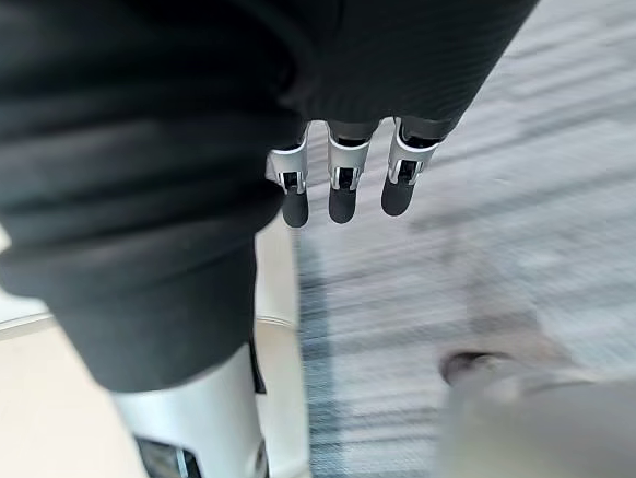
estimated depth of the point at (534,314): 49.3 cm
camera proximity the point at (391,198) vs the point at (451,323): the point at (391,198)
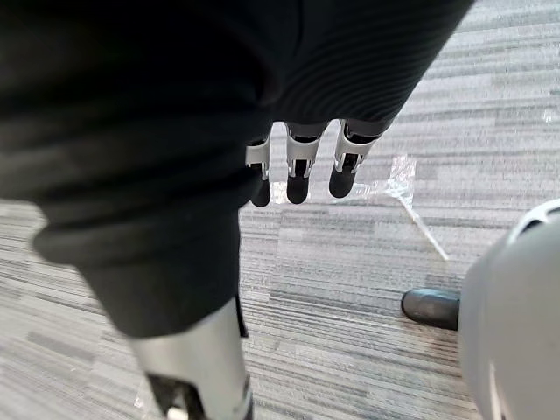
estimated depth of the point at (150,300): 6.1 cm
camera proximity the point at (400,191) vs the point at (385,79): the point at (385,79)
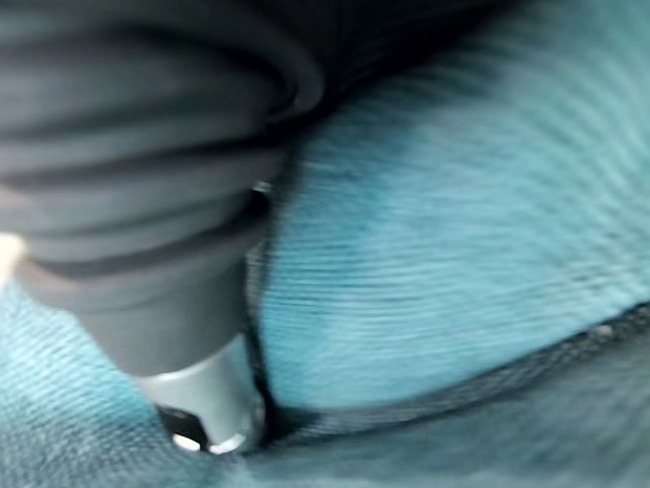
estimated depth of the point at (164,98): 4.7 cm
camera proximity the point at (605,358) vs the point at (463,288): the point at (605,358)
